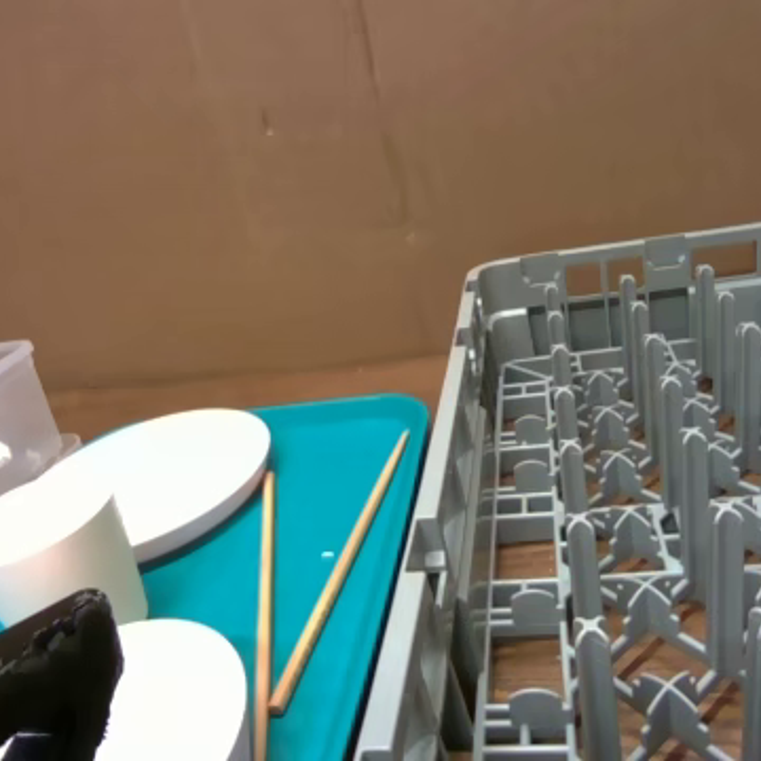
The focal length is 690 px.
[INFO] the small white cup forward separation from the fingertips along the gripper's pointing direction: 17.9 centimeters
[INFO] the small white cup sideways distance from gripper: 18.8 centimeters to the left
